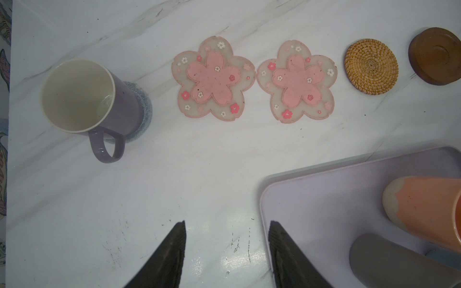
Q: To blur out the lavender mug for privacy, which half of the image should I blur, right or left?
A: left
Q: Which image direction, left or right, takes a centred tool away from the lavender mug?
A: right
